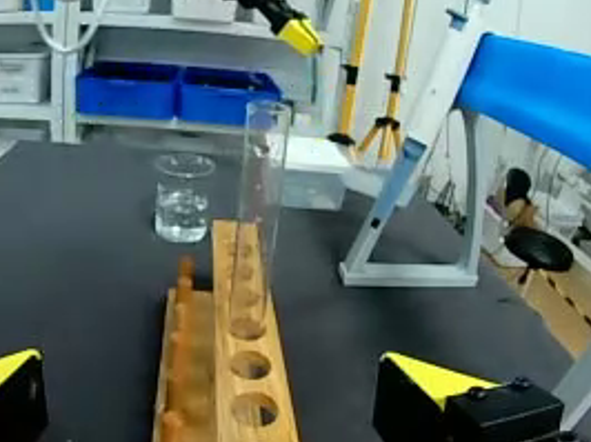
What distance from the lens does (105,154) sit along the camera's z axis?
0.723m

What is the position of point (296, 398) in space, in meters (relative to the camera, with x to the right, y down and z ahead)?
(0.004, 0.128, 0.323)

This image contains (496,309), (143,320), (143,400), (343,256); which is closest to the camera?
(143,400)

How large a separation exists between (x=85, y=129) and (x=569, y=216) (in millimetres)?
2691

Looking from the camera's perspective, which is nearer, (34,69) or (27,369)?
(27,369)

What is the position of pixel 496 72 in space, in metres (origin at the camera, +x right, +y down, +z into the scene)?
(0.164, -0.114, 0.338)

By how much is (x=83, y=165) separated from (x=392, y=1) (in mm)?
2122

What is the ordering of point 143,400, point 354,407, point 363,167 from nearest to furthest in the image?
point 143,400 → point 354,407 → point 363,167

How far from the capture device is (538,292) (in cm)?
217.0

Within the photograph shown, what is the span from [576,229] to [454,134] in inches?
38.40

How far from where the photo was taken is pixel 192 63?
90.03 inches

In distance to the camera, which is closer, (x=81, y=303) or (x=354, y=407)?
(x=354, y=407)

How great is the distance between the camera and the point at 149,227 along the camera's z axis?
52.2 centimetres

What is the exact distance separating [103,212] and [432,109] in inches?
15.48

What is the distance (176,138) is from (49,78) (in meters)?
0.670

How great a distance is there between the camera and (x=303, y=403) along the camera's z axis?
32.0 centimetres

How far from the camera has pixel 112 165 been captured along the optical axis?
0.688 m

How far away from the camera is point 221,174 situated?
2.340 feet

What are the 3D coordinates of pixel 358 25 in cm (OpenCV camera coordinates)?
(27.0, -76.0, 172.9)

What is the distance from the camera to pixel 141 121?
1.788m

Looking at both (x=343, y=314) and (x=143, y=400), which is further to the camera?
(x=343, y=314)

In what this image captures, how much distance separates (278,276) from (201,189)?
124mm

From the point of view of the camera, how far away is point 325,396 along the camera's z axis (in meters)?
0.331
